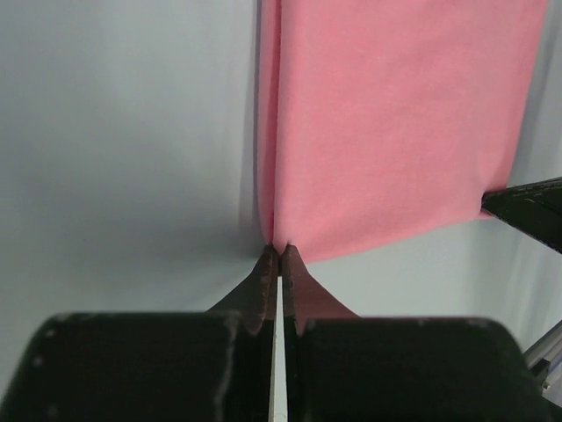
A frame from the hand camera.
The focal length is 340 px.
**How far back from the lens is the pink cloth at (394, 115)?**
17cm

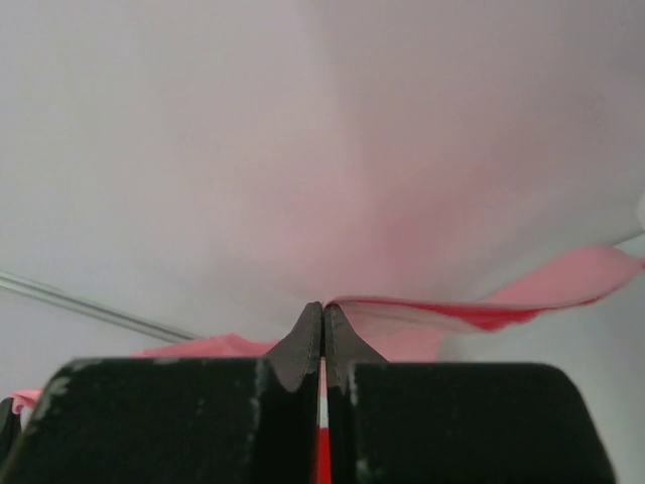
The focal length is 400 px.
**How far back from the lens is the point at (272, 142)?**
49cm

